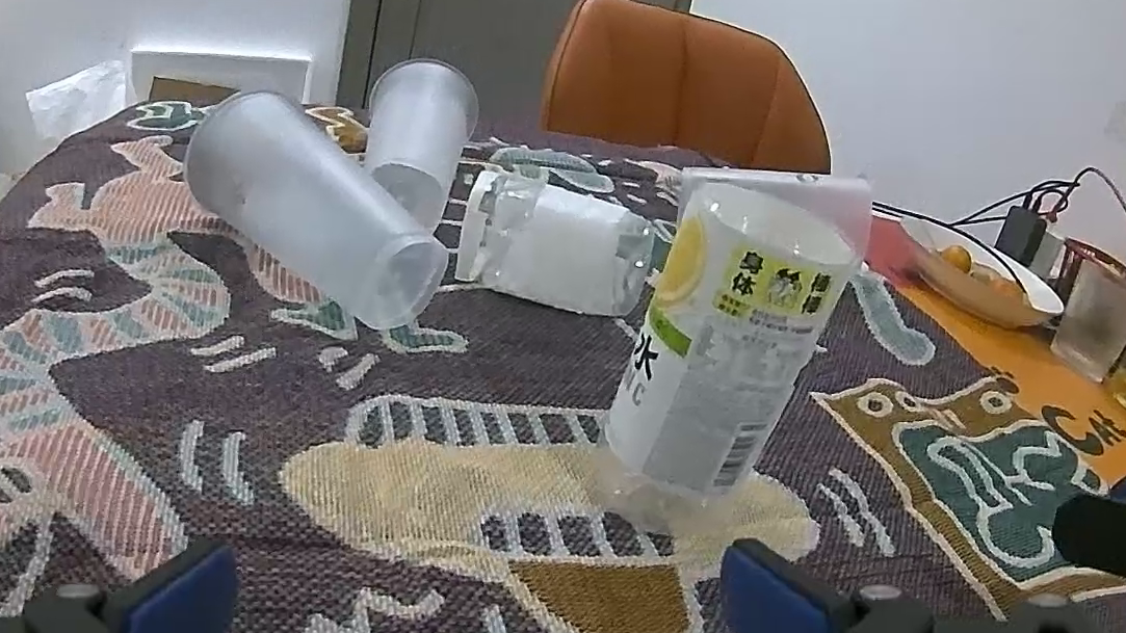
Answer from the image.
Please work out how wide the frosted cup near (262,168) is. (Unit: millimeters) 65 millimeters.
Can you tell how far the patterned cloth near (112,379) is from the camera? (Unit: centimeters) 30.3 centimeters.
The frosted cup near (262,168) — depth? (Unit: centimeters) 38.2 centimeters.
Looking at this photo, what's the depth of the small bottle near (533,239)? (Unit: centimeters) 41.3 centimeters.
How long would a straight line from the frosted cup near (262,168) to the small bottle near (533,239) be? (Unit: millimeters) 149 millimeters.
